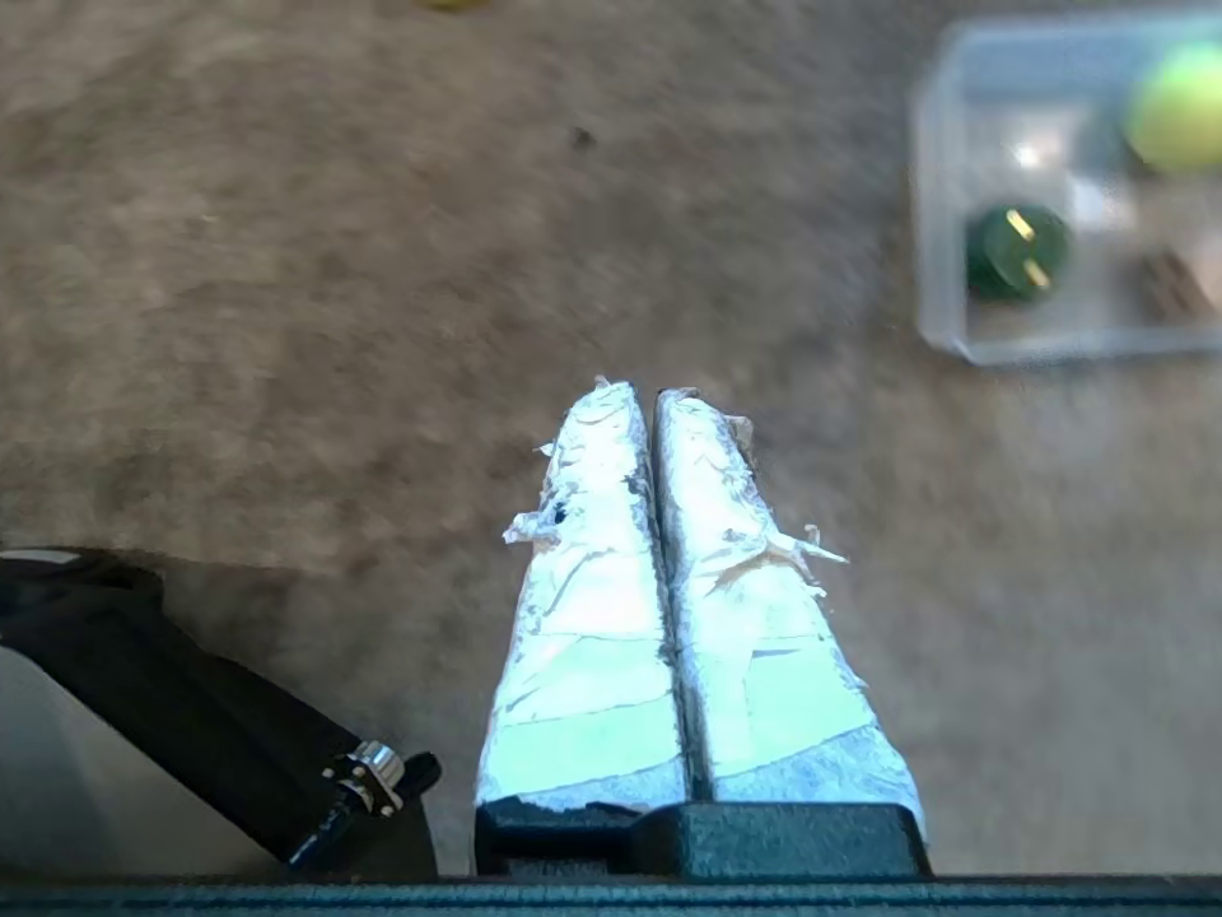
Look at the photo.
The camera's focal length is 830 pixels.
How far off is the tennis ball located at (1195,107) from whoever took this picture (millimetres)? 467 mm
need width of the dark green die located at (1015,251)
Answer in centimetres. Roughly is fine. 6 cm
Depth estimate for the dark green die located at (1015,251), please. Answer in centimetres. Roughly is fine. 48 cm
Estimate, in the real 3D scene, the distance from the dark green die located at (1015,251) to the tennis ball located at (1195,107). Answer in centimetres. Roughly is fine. 13 cm
